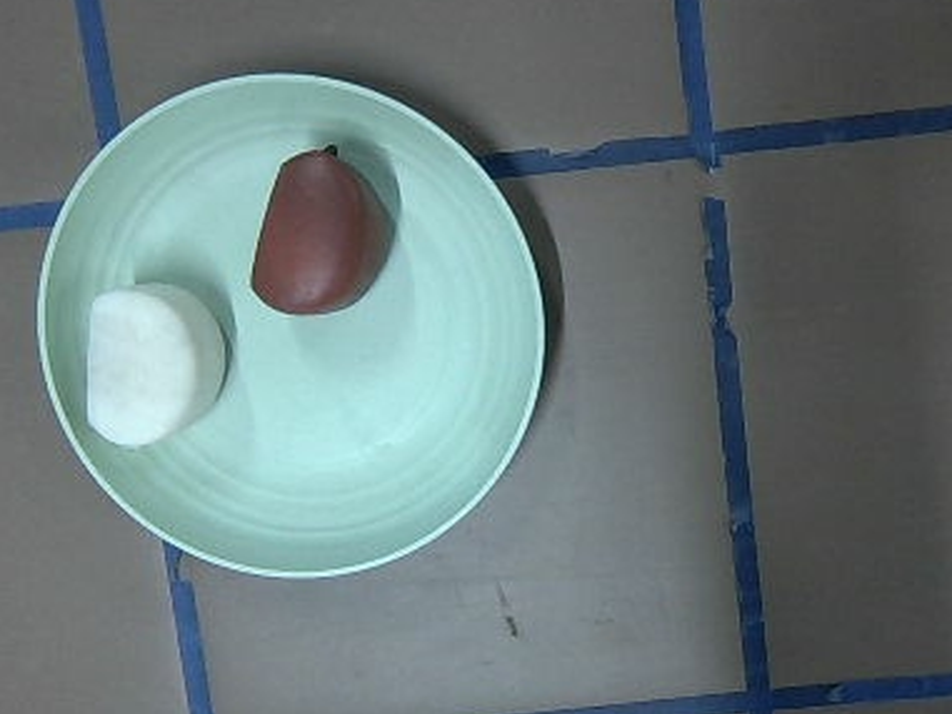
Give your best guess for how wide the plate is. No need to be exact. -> Roughly 0.20 meters.
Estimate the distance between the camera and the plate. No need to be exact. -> Roughly 0.48 meters.
